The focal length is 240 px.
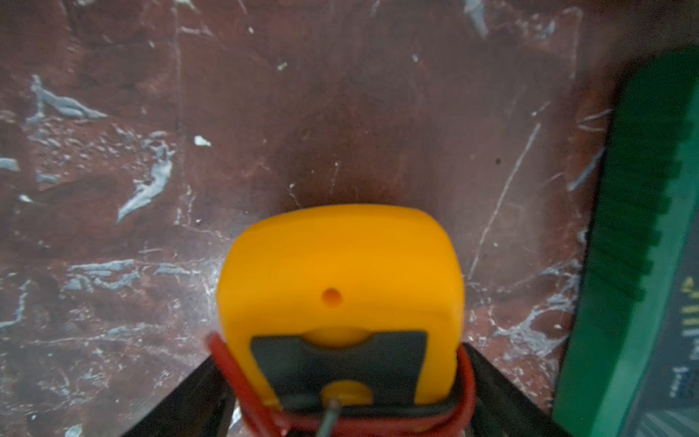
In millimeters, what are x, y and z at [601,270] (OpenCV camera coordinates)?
(100, 20, 95)

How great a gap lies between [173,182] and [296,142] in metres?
0.05

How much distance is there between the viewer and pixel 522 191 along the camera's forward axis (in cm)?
9.4

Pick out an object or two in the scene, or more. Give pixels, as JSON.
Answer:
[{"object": "yellow multimeter", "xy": [341, 272]}, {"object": "green multimeter", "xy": [650, 264]}]

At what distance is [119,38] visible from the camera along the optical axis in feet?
0.26

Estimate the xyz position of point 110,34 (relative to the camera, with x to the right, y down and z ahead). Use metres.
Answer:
(-0.074, -0.053, 0.077)

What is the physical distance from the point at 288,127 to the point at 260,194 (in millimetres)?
26

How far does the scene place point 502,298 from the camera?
109mm

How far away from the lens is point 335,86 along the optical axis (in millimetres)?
82

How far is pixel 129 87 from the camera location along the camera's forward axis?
0.08 m

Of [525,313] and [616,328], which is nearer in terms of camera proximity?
[616,328]

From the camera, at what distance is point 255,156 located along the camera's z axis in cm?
9.0

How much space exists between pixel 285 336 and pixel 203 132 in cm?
7.0

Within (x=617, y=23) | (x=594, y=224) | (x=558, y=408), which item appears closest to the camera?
(x=617, y=23)

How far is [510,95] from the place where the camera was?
0.272 ft

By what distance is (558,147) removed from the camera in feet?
0.29

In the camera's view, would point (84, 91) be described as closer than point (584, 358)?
Yes

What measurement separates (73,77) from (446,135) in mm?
128
